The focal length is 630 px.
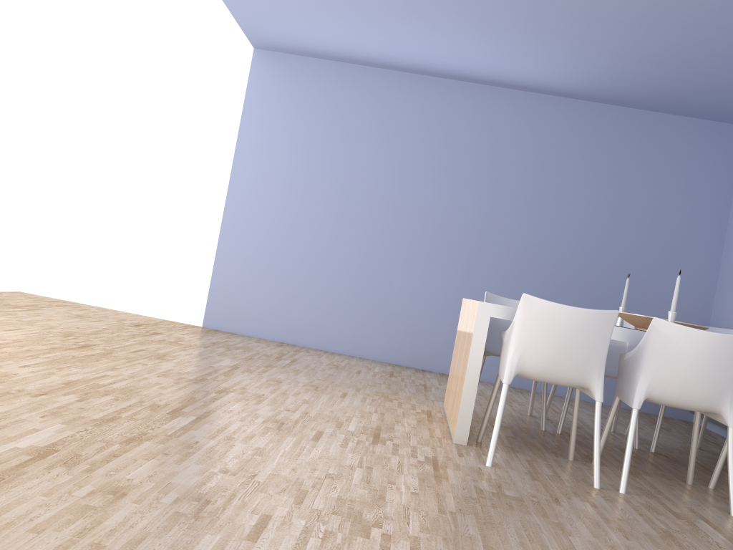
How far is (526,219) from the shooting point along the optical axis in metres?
5.83

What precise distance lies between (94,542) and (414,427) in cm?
208

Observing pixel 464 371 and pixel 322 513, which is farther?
pixel 464 371

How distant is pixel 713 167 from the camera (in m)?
5.72

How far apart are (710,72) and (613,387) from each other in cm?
274

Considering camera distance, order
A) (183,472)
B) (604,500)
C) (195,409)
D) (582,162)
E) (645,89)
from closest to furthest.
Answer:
1. (183,472)
2. (604,500)
3. (195,409)
4. (645,89)
5. (582,162)

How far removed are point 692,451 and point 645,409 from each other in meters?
2.69

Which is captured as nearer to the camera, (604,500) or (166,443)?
(166,443)

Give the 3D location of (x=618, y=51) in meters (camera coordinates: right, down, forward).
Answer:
(1.84, -1.63, 4.64)

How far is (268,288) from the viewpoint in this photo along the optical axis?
19.6 feet

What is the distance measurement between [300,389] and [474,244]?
2664mm

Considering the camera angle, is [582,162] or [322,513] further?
[582,162]

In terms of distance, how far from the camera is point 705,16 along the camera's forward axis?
12.9ft

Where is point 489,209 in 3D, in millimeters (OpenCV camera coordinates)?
(1139, -604, 5856)

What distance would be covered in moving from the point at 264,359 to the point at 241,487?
2.76 meters

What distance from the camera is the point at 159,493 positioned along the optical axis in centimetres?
185

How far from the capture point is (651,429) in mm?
4792

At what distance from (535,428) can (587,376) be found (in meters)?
1.16

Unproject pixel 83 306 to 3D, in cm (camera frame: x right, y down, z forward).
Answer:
(-265, 29, 594)

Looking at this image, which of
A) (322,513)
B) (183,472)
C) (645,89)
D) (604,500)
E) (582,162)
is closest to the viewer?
(322,513)

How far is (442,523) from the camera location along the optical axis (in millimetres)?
2023

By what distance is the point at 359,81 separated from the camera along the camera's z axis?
5968 millimetres

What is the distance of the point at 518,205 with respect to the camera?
19.1 feet
